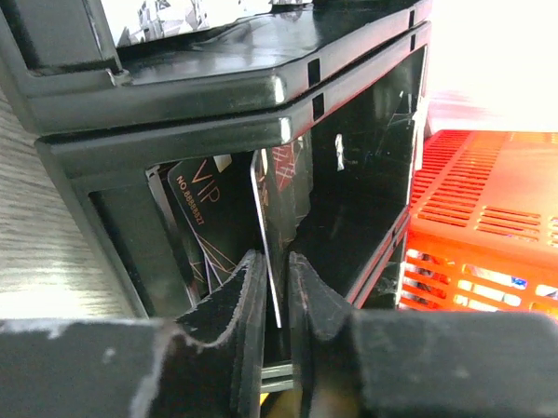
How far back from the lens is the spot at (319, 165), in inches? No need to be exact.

The depth is 10 in.

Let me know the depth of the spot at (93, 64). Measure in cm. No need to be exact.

Depth: 9 cm.

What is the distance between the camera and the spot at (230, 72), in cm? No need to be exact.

Estimated at 9 cm.

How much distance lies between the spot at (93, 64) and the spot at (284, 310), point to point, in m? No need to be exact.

It comes to 0.13 m.

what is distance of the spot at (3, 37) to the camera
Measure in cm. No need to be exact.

Depth: 8 cm.

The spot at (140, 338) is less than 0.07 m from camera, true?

yes

